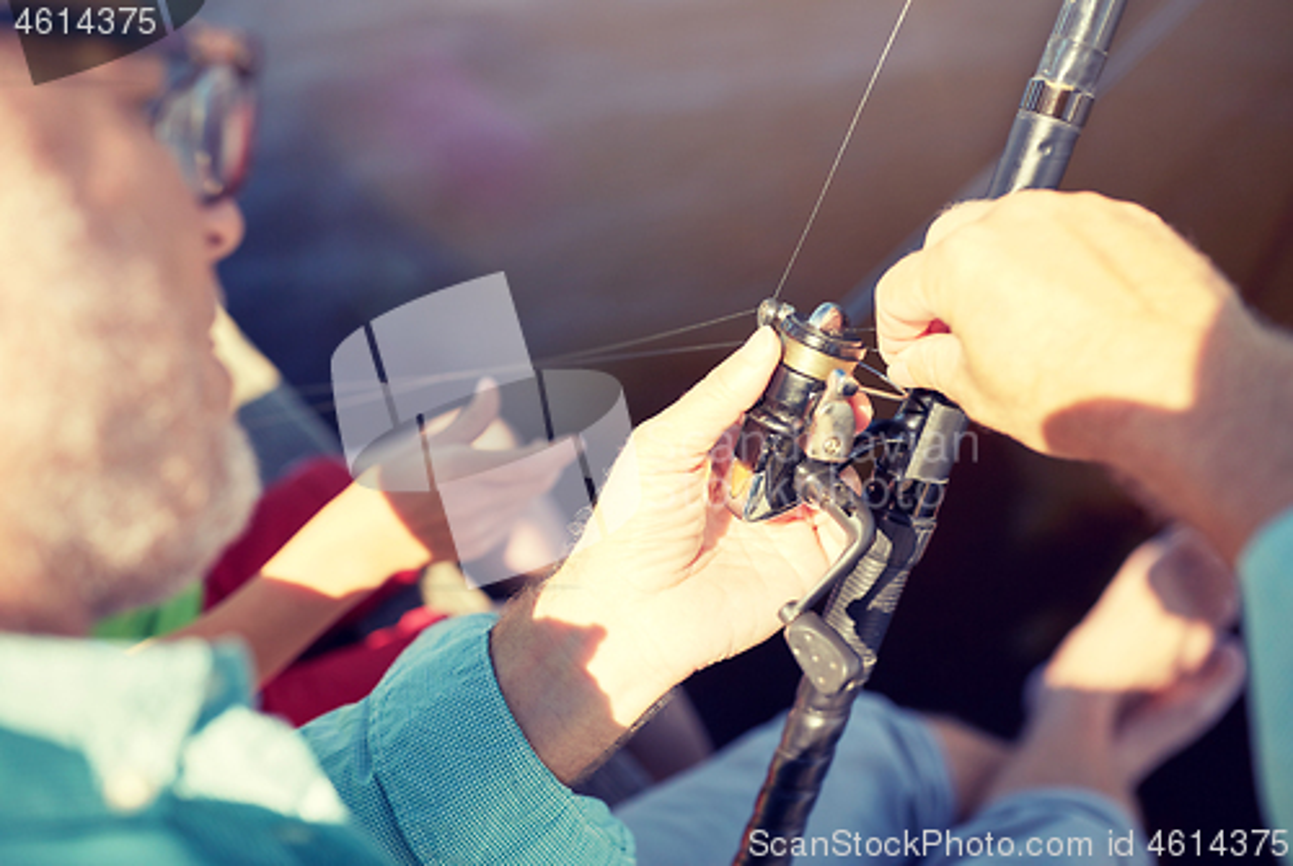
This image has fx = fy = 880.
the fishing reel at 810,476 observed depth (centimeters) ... 27.4
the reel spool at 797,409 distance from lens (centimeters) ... 26.7
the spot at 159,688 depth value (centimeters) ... 19.8
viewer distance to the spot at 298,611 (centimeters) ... 38.5
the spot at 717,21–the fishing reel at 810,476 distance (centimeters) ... 20.2
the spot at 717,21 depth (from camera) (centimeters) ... 35.9
